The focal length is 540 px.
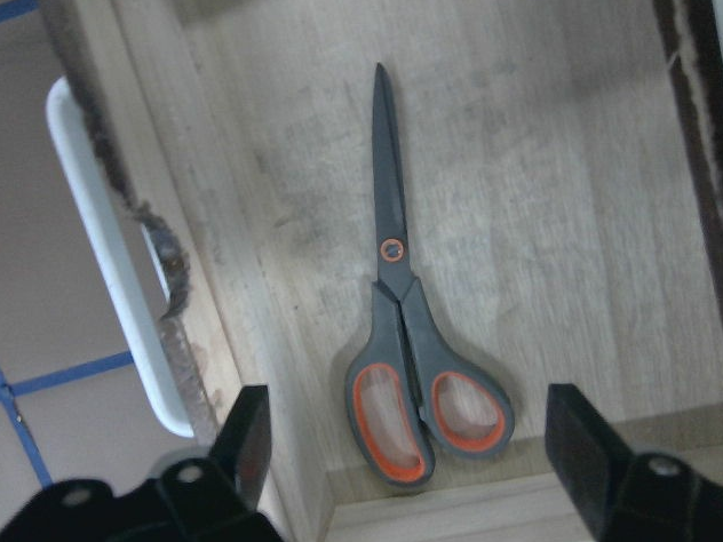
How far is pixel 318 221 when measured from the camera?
255 mm

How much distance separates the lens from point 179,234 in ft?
0.700

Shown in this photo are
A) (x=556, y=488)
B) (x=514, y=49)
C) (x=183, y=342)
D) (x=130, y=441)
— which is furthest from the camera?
(x=130, y=441)

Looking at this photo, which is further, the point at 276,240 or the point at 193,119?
the point at 276,240

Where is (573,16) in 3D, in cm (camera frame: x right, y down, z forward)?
(8.8, -10.5, 21.9)

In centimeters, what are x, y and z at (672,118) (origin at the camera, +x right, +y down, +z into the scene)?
(13.0, -6.4, 22.2)

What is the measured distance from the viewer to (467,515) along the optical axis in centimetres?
25.4

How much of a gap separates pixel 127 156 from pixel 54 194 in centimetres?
21.5

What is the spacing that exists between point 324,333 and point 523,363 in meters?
0.098

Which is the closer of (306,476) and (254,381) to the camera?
(254,381)

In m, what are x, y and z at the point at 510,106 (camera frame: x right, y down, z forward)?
(0.065, -0.071, 0.230)

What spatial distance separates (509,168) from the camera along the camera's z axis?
23.6 cm

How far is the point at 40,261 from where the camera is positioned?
0.379 metres

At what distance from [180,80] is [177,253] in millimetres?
80

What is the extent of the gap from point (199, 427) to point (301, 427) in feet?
0.219

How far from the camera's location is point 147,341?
0.242 metres

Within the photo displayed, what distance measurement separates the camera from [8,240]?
37.7 cm

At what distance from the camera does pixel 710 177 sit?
0.151 meters

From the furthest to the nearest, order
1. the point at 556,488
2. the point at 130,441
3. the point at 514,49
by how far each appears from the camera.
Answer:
the point at 130,441 > the point at 556,488 > the point at 514,49

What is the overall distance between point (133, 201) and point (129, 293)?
0.191 feet

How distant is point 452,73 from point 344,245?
3.58 inches

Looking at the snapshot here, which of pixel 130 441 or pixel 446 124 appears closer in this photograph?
pixel 446 124

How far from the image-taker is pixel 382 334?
255 millimetres
